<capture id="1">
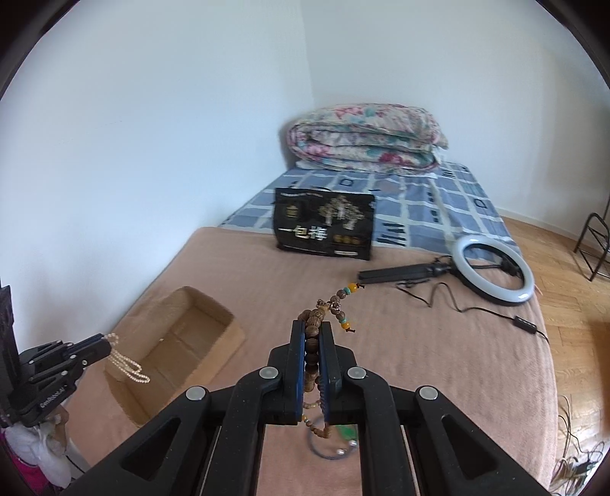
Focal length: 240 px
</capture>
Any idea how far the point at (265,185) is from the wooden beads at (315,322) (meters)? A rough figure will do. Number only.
0.99
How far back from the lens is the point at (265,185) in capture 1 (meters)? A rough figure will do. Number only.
1.01
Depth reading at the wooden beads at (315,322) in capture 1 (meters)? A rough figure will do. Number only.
0.12
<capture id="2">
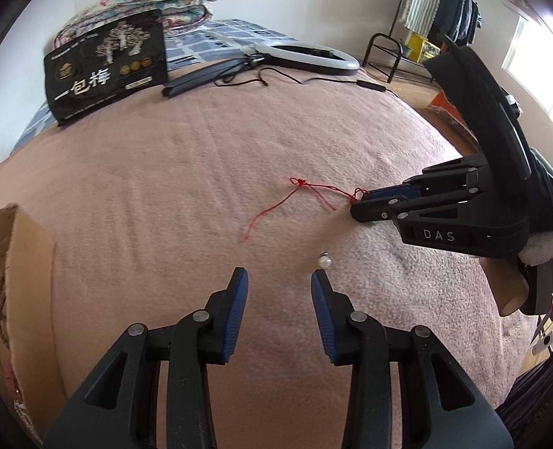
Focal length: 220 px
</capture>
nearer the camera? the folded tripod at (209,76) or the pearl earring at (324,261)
pearl earring
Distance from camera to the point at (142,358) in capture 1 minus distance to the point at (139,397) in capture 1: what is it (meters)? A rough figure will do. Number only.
0.06
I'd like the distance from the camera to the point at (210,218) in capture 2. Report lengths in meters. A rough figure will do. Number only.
0.17
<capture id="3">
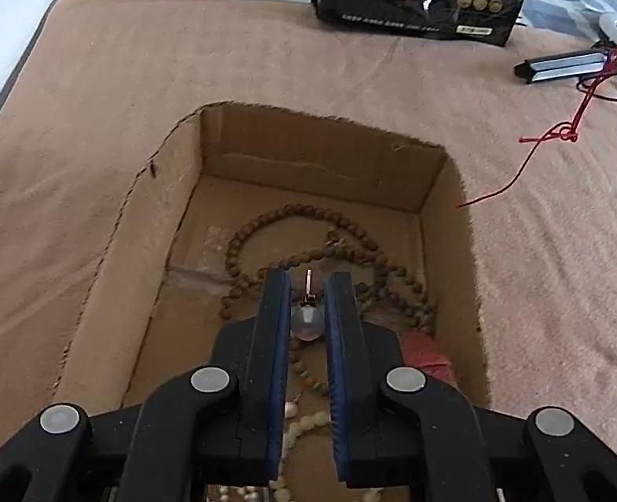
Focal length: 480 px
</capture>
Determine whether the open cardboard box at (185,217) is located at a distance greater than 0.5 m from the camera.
no
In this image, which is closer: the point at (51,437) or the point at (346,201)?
point at (51,437)
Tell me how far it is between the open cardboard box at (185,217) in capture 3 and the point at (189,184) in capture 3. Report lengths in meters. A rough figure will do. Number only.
0.02
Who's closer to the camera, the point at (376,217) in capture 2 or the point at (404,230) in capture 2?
point at (404,230) in capture 2
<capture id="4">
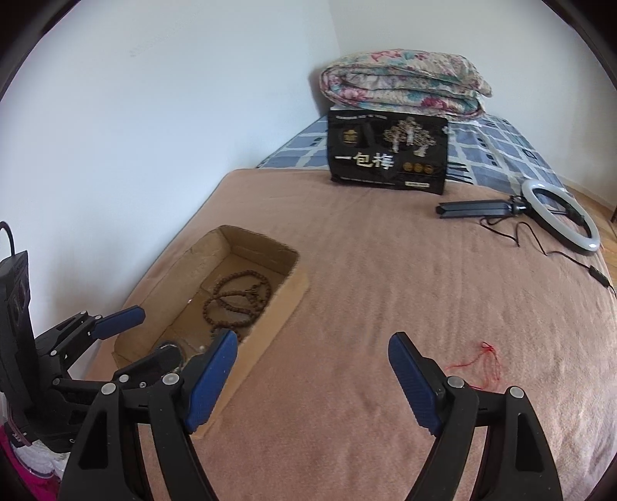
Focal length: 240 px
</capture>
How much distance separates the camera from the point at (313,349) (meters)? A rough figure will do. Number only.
0.26
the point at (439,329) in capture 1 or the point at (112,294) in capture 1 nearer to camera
point at (439,329) in capture 1
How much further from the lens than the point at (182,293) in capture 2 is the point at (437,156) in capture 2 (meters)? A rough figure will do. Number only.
0.13
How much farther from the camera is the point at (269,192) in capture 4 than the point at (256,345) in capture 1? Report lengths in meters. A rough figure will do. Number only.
0.11
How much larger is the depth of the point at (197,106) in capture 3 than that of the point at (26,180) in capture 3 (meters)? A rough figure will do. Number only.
0.07
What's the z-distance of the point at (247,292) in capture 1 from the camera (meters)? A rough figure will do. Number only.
0.49
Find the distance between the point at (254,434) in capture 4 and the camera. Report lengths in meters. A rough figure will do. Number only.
0.20
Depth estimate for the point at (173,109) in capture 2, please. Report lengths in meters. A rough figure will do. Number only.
0.25
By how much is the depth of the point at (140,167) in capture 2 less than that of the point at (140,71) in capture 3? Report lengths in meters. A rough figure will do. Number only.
0.20
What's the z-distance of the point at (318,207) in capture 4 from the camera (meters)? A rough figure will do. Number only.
0.43
